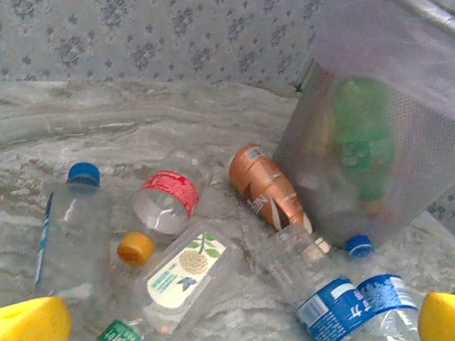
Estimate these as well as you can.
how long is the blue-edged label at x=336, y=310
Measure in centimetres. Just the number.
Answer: 6.2
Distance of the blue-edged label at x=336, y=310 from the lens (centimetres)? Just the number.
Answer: 31.6
